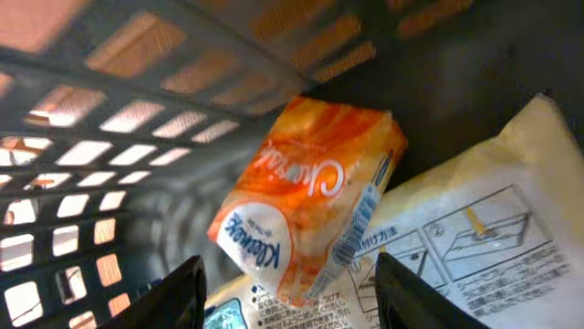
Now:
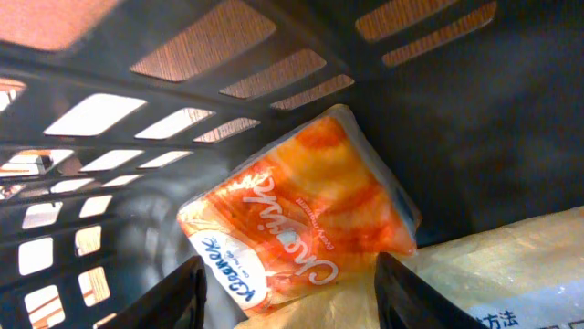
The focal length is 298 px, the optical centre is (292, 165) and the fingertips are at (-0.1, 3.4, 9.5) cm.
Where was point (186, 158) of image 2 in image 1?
[184, 157]
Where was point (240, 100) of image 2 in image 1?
[223, 108]
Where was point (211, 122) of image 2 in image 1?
[204, 124]
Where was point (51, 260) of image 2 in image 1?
[76, 246]
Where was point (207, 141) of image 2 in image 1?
[200, 141]
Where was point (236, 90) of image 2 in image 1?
[221, 98]
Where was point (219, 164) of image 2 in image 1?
[210, 161]
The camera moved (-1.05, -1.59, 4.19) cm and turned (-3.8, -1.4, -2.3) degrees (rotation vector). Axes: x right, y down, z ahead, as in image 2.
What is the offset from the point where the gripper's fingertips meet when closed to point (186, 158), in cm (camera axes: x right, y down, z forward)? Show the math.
Match in image 1: (184, 157)
Lens distortion: small
Corrected for the turn = (184, 157) rotated by (3.8, 1.4, 2.3) degrees = (193, 133)
Disparity in y = 133 - 158 = -25 px
Pixels from centre = 133 - 165 = -32 px
Depth = (focal length · move down - pixels from centre · move ahead) / disparity = (298 · (-1.59) - (-32) · 4.19) / (-25) = (-473.82 - (-134.08)) / (-25) = -339.74 / (-25) = 13.6 cm
Right of the camera = (x - centre x) · depth / focal length = (186 - 292) · 13.6 / 298 = -4.8 cm
Down from the camera = (y - centre y) · depth / focal length = (158 - 165) · 13.6 / 298 = -0.3 cm
From the fingertips = (right, down, depth) - fingertips = (-4.8, -0.3, 13.6) - (-0.1, 3.4, 9.5) = (-4.7, -3.7, 4.1) cm
Would closing now pinch that exact spot? no
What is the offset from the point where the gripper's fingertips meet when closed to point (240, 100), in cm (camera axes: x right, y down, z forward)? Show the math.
Match in image 1: (223, 108)
Lens distortion: small
Corrected for the turn = (223, 108) rotated by (3.8, 1.4, 2.3) degrees = (232, 85)
Disparity in y = 85 - 100 = -15 px
Pixels from centre = 85 - 165 = -80 px
Depth = (focal length · move down - pixels from centre · move ahead) / disparity = (298 · (-1.59) - (-80) · 4.19) / (-15) = (-473.82 - (-335.2)) / (-15) = -138.62 / (-15) = 9.2 cm
Right of the camera = (x - centre x) · depth / focal length = (240 - 292) · 9.2 / 298 = -1.6 cm
Down from the camera = (y - centre y) · depth / focal length = (100 - 165) · 9.2 / 298 = -2.0 cm
From the fingertips = (right, down, depth) - fingertips = (-1.6, -2.0, 9.2) - (-0.1, 3.4, 9.5) = (-1.5, -5.4, -0.3) cm
Would closing now pinch that exact spot? no
